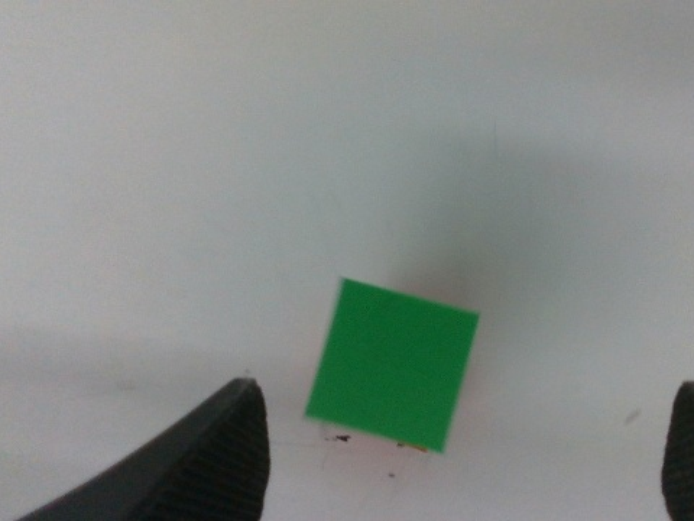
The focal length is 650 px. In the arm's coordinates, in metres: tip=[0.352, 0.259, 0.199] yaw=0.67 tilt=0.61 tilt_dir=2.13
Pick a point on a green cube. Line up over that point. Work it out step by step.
Green cube: pixel (395, 363)
Going straight down, the gripper lands at: (426, 437)
Gap right in the image ≈ -0.010 m
Gap up in the image ≈ 0.021 m
Image right, in the arm's axes = (cos(yaw), sin(yaw)) = (cos(0.67), sin(0.67)) = (0.784, 0.621)
Image up, in the arm's axes = (-sin(yaw), cos(yaw)) = (-0.621, 0.784)
Move = gap right × image right + gap up × image up = -0.010 × (0.784, 0.621) + 0.021 × (-0.621, 0.784) = (-0.021, 0.010) m
New position = tip + move = (0.352, 0.259) + (-0.021, 0.010) = (0.331, 0.269) m
Length of the move = √((-0.021)² + 0.010²) = 0.023 m
Lined up before moving (within 0.02 m)? 0.023 ≥ 0.02, so no
